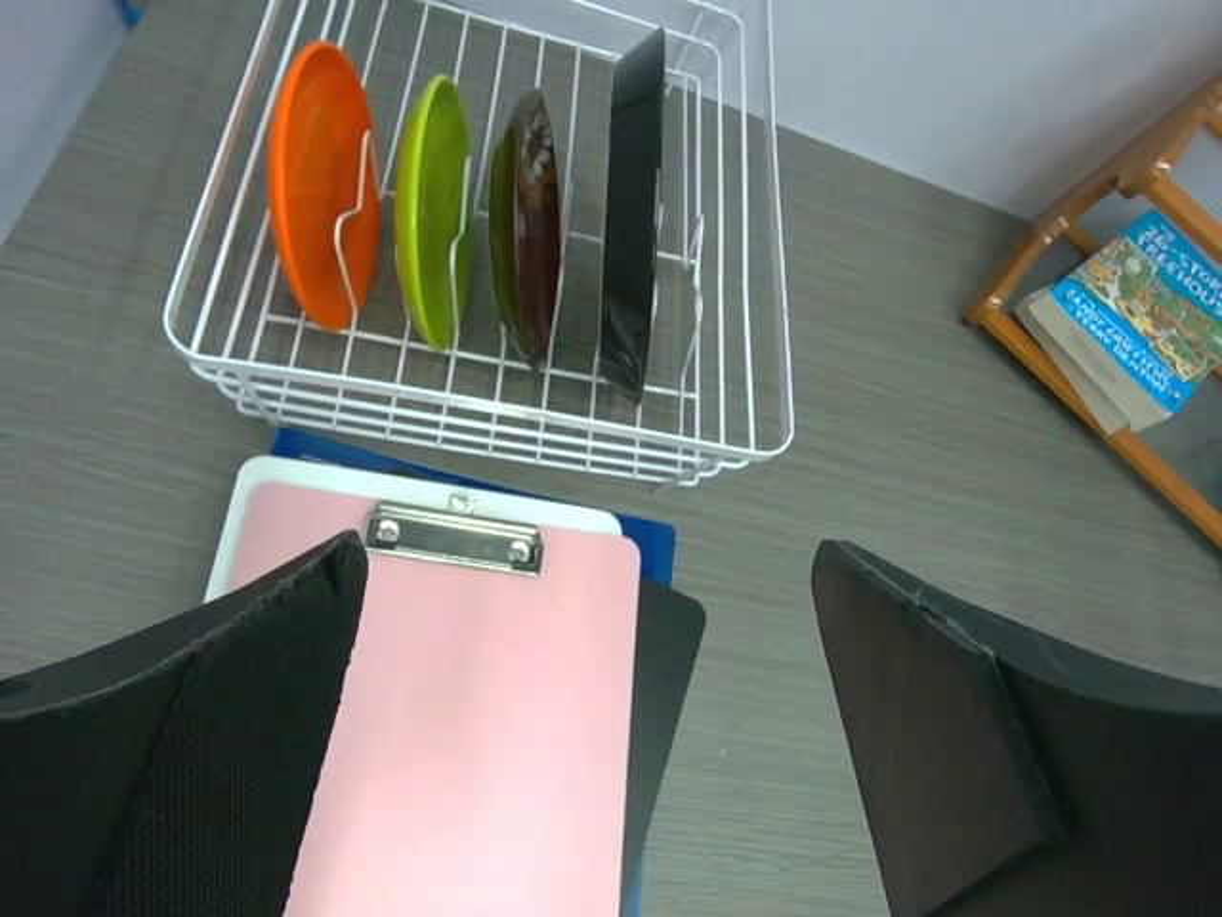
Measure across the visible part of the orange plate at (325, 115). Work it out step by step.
Actual span: about 14.1 cm
Opposite edges: (314, 42), (332, 328)
Span in pixels = sqrt((332 - 314)^2 + (328 - 42)^2) = 287 px
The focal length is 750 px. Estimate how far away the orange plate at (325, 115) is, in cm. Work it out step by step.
Depth = focal length * actual span / span in pixels = 750 * 14.1 / 287 = 36.8 cm
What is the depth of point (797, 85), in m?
0.619
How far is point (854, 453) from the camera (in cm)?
54.8
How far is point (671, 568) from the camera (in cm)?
47.2
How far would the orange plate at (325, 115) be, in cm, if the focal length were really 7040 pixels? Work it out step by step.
Depth = focal length * actual span / span in pixels = 7040 * 14.1 / 287 = 345.9 cm
